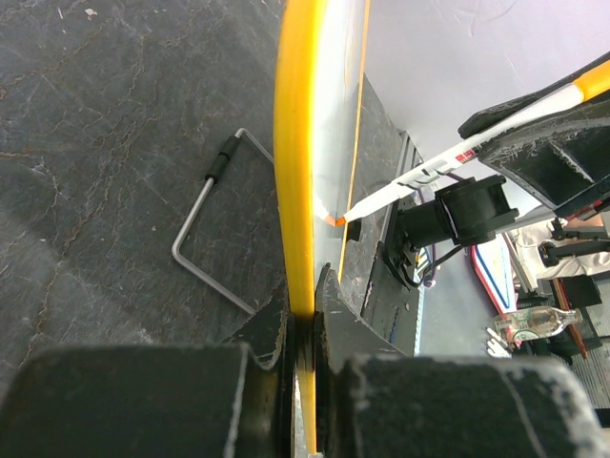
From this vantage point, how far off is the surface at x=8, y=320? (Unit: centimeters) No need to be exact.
~17 cm
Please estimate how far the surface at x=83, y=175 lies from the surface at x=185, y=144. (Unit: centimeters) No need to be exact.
~8 cm
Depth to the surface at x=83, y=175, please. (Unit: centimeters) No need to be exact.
~21 cm
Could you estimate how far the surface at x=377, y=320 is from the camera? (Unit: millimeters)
~432 mm
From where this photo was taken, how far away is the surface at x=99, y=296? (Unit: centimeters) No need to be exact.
~20 cm
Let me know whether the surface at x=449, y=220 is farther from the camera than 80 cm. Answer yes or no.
no
